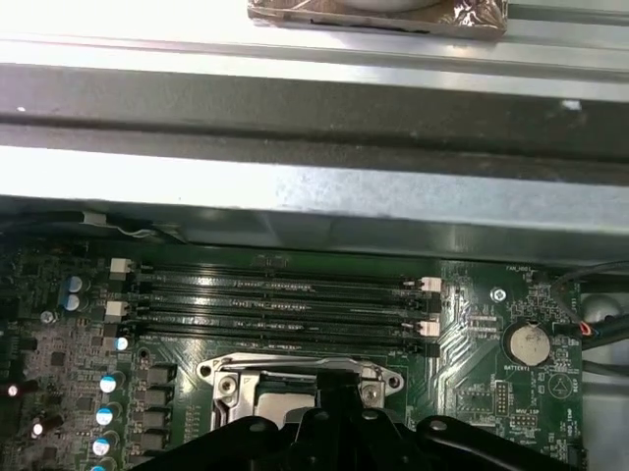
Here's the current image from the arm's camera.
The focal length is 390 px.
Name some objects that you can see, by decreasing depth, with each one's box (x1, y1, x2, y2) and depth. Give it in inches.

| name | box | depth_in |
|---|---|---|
| black cable | [583, 360, 629, 378] | 8.2 |
| black cable | [591, 313, 629, 336] | 8.1 |
| black cable | [582, 330, 629, 351] | 8.1 |
| black cable | [549, 261, 629, 324] | 7.8 |
| green motherboard | [0, 240, 582, 471] | 7.5 |
| black cable | [0, 211, 187, 244] | 6.8 |
| metal server chassis | [0, 0, 629, 263] | 2.1 |

